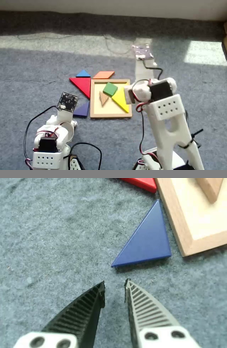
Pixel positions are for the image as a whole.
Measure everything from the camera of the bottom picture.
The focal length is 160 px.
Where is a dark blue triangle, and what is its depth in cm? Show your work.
Pixel: (146, 241)
Endpoints: (134, 232), (168, 256)
Apparent span = sqrt((168 - 134)^2 + (256 - 232)^2) = 42 px
True span ≈ 3.3 cm
Depth = focal length * true span / apparent span = 160 * 3.3 / 42 = 12.6 cm
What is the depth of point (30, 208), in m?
0.15
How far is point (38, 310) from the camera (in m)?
0.14
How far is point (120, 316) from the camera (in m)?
0.13
